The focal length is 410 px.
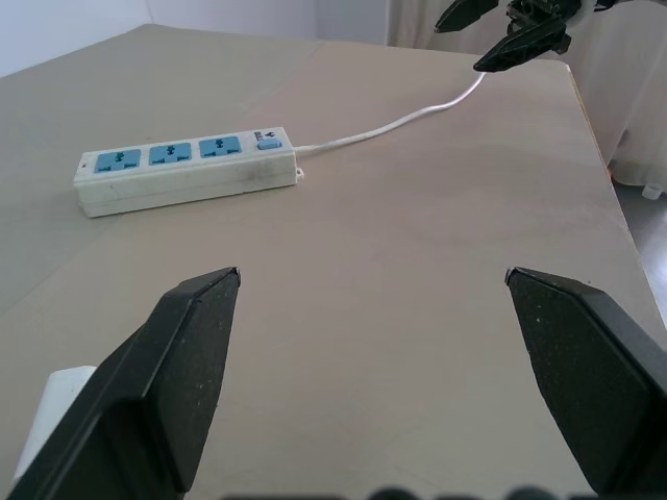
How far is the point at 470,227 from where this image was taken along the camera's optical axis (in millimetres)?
317

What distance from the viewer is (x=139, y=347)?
0.06 meters

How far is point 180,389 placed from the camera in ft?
0.22

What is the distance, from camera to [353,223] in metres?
0.32

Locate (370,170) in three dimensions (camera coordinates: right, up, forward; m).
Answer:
(0.034, 0.076, 0.385)

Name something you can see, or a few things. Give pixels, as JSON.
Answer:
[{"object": "charger", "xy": [52, 417]}]

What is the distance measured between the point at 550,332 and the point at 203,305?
70mm

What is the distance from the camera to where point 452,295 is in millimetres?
263

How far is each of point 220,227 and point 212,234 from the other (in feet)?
0.03

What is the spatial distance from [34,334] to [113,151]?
0.541ft

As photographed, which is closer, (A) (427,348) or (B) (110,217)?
(A) (427,348)

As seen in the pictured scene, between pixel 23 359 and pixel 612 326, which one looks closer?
pixel 612 326

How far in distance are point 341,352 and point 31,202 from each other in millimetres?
308

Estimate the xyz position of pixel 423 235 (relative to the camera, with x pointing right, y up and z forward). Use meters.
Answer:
(0.067, 0.012, 0.309)

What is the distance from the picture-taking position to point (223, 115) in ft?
1.58

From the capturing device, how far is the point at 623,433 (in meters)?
0.06

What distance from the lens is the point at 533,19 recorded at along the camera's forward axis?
342 mm

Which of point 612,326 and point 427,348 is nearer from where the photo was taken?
point 612,326
